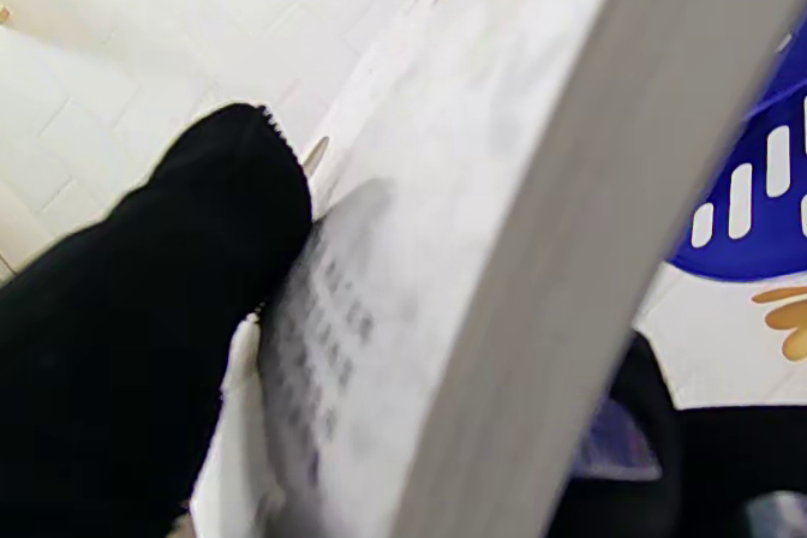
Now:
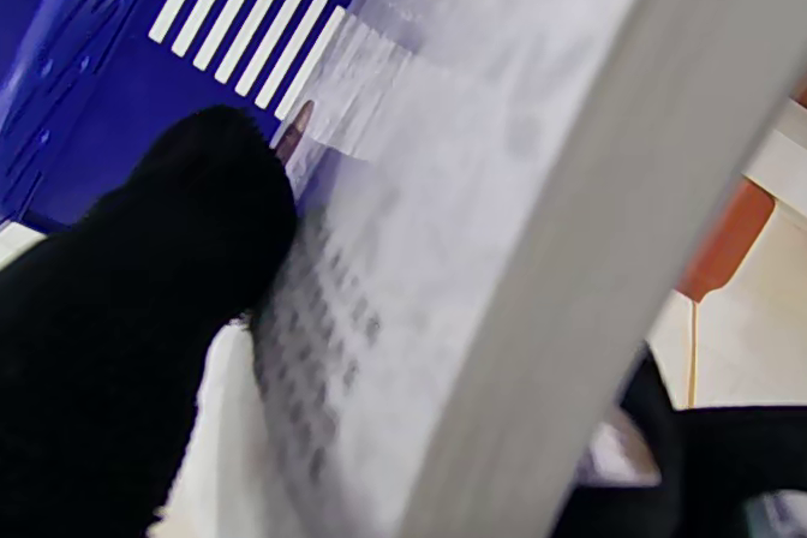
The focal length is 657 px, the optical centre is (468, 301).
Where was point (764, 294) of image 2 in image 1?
out of view
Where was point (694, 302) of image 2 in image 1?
out of view
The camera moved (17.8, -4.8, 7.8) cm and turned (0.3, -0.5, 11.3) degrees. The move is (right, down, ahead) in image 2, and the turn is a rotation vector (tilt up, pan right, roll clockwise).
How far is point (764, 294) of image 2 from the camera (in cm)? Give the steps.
Same point in image 1: out of view, so can't triangulate
Depth ≈ 45.6 cm
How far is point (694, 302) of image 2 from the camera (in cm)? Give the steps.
Same point in image 1: out of view, so can't triangulate
Depth ≈ 45.9 cm
